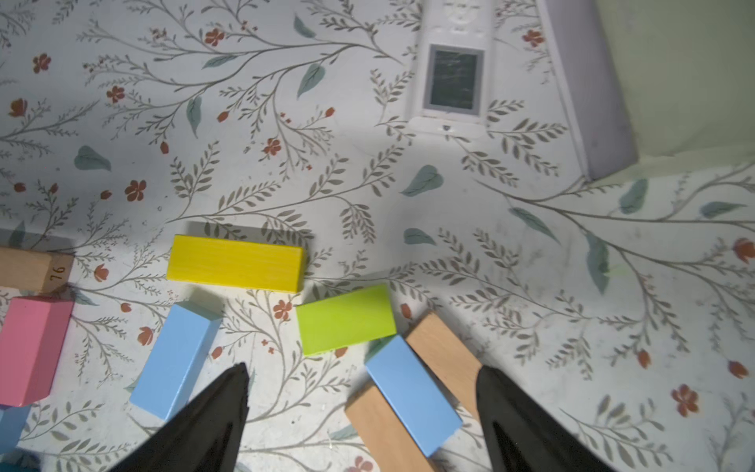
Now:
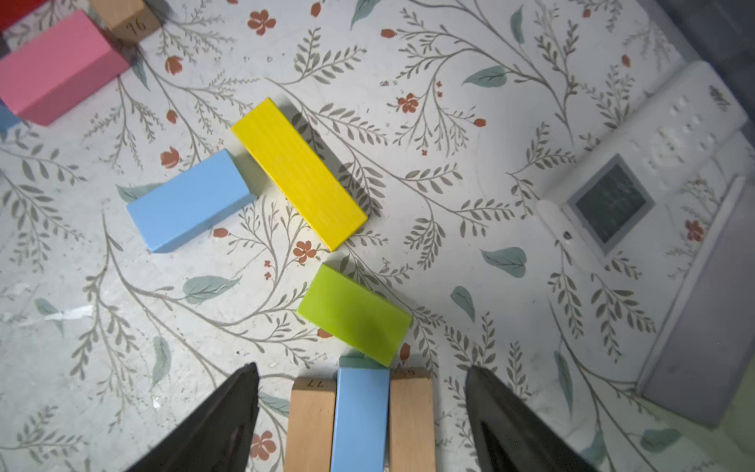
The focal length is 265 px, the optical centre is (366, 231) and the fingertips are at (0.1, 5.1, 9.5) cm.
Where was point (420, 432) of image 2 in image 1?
[456, 355]
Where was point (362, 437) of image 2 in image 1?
[417, 395]
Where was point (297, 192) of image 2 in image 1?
[245, 277]
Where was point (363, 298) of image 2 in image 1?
[343, 302]
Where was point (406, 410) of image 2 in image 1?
[433, 349]
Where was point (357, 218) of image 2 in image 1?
[296, 254]
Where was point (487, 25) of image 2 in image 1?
[282, 47]
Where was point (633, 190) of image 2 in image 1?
[461, 57]
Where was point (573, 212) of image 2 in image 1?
[433, 110]
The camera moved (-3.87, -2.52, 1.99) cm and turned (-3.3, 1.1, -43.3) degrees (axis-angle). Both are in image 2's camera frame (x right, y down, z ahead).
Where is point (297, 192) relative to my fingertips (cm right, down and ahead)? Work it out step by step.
Same point in image 1: (245, 277)
Lens distortion: small
Without the rotation = (245, 277) rotated by (3.3, -1.1, 43.3) degrees = (246, 165)
Shift in x = 246 - 297 = -51 px
Pixels from centre = 246 - 366 = -120 px
Depth = (focal length * move right - pixels from centre * move ahead) / shift = (265 * (-3.87) - (-120) * 1.99) / (-51) = (-1025.55 - (-238.8)) / (-51) = -786.75 / (-51) = 15.4 cm
Right of the camera ~ -4.0 cm
Down from the camera ~ -2.1 cm
Offset = (right, down, depth) - fingertips = (-4.0, -2.1, 15.4) - (0.1, 5.1, 9.5) = (-4.1, -7.2, 5.9) cm
Between the fingers? no
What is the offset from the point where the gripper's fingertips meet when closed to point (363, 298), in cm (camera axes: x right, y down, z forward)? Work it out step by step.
Same point in image 1: (343, 302)
Lens distortion: small
Without the rotation = (343, 302) rotated by (3.3, -1.1, 43.3) degrees = (302, 251)
Shift in x = 302 - 363 = -61 px
Pixels from centre = 302 - 366 = -64 px
Depth = (focal length * move right - pixels from centre * move ahead) / shift = (265 * (-3.87) - (-64) * 1.99) / (-61) = (-1025.55 - (-127.36)) / (-61) = -898.19 / (-61) = 14.7 cm
Right of the camera ~ -0.2 cm
Down from the camera ~ 3.5 cm
Offset = (right, down, depth) - fingertips = (-0.2, 3.5, 14.7) - (0.1, 5.1, 9.5) = (-0.3, -1.6, 5.2) cm
Between the fingers? no
